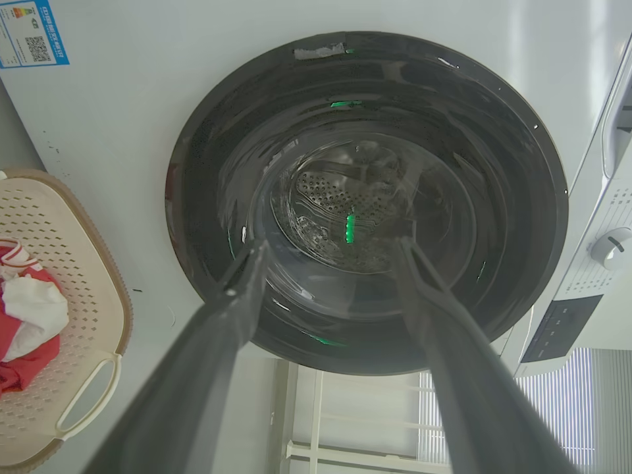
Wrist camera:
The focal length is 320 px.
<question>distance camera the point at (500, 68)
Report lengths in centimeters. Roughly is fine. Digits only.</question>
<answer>30</answer>
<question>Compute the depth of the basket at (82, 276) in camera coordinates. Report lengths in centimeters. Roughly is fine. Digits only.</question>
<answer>48</answer>
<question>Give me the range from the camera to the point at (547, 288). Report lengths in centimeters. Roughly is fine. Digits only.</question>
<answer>47</answer>
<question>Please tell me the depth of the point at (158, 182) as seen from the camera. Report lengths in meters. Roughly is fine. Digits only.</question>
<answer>0.46</answer>
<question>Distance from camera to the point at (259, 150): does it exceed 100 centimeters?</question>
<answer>No.</answer>
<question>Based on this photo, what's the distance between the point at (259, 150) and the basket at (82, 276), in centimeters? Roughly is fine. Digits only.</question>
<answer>32</answer>
